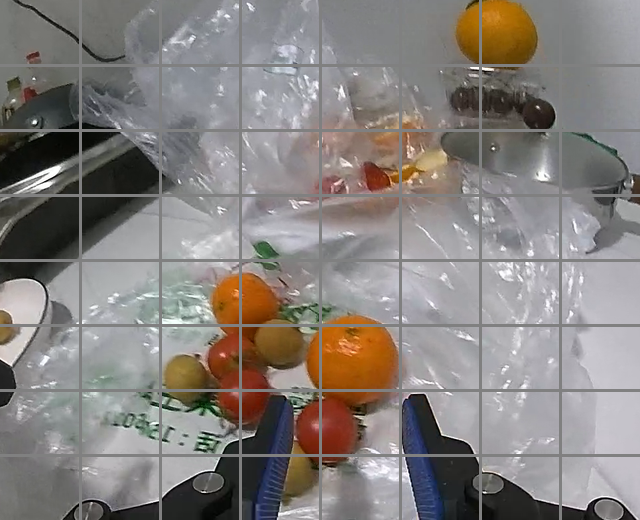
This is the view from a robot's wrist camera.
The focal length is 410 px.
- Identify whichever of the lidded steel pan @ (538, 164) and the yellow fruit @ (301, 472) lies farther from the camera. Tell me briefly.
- The lidded steel pan is more distant.
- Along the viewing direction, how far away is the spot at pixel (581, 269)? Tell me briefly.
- Its depth is about 13.9 cm.
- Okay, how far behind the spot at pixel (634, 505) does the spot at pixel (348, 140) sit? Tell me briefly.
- 23.4 cm more distance.
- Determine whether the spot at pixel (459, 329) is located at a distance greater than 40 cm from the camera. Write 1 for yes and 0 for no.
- 0
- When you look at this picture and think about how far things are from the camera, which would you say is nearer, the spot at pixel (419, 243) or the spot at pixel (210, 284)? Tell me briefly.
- Going with the spot at pixel (419, 243).
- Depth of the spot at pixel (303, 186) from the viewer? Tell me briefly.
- About 35.2 cm.
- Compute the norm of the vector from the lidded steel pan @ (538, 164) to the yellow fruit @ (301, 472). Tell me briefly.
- Approximately 28.9 cm.
